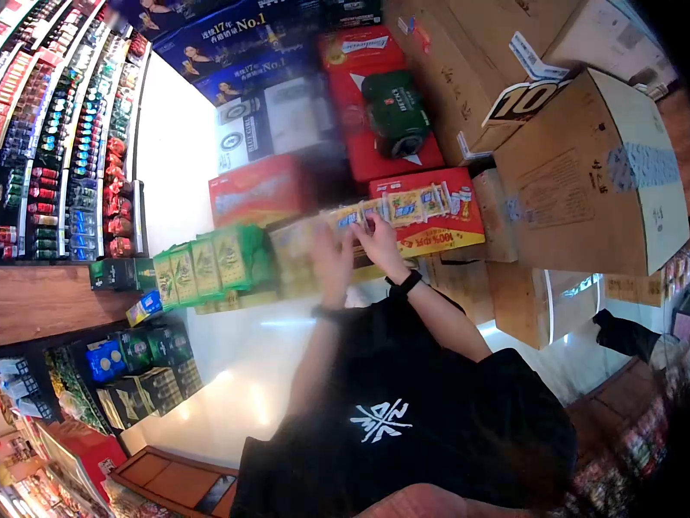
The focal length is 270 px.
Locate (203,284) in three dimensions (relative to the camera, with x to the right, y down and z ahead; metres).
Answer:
(-0.296, 0.054, 0.501)

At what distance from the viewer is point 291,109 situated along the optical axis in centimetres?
69.0

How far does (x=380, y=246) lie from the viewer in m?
0.529

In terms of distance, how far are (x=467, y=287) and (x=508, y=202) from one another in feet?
1.557

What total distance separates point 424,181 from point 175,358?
1.680 metres

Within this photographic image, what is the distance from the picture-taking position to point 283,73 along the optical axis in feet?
2.234

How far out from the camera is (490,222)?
601 mm

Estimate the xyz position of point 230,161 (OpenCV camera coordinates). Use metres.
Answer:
(-0.349, -0.305, 0.728)

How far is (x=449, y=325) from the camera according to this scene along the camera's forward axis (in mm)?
424

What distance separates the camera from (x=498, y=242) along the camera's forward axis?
0.596m

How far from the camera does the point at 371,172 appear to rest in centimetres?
75.1

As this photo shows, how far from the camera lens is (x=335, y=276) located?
491 mm

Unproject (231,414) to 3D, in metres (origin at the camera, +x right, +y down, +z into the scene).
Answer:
(-0.949, 1.352, 1.849)

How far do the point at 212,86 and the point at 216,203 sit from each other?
0.397 m

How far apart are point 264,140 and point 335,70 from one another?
395mm

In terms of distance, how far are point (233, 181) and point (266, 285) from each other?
1.076 feet

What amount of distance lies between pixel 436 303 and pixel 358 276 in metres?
0.911

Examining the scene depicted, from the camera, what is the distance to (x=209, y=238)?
515 mm
